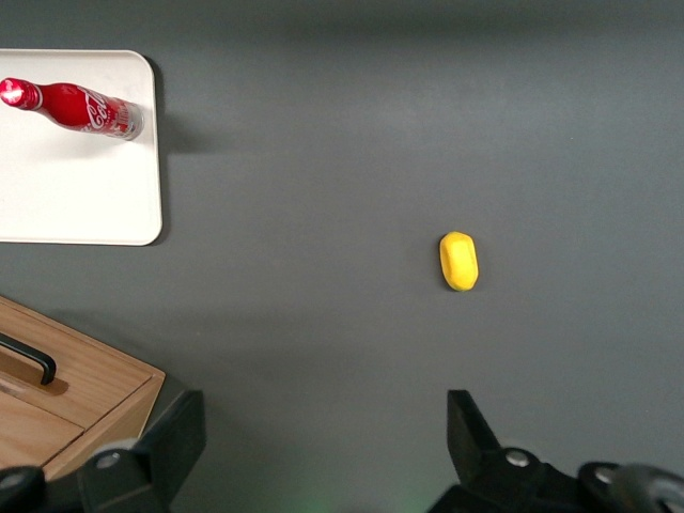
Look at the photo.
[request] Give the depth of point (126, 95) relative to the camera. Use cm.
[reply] 57.3
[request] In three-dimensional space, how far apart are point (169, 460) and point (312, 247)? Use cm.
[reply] 49.0
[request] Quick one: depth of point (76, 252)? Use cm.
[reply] 61.5
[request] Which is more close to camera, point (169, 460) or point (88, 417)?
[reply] point (169, 460)
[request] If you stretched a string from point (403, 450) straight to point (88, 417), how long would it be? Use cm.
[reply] 44.5
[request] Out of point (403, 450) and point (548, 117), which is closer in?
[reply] point (548, 117)
